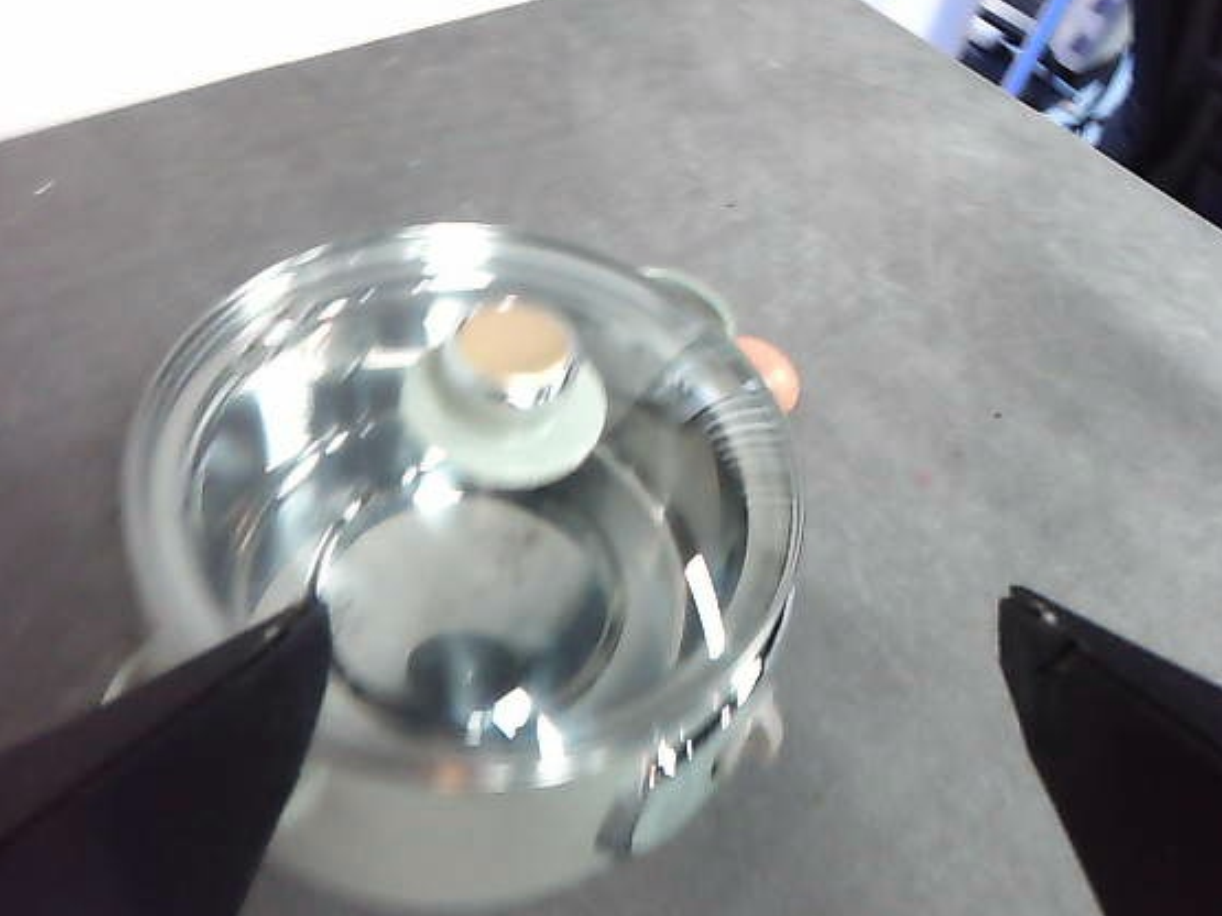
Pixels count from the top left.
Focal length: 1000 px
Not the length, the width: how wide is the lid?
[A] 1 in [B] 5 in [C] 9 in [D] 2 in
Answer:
[C]
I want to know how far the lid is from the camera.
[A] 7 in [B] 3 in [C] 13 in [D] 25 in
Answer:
[C]
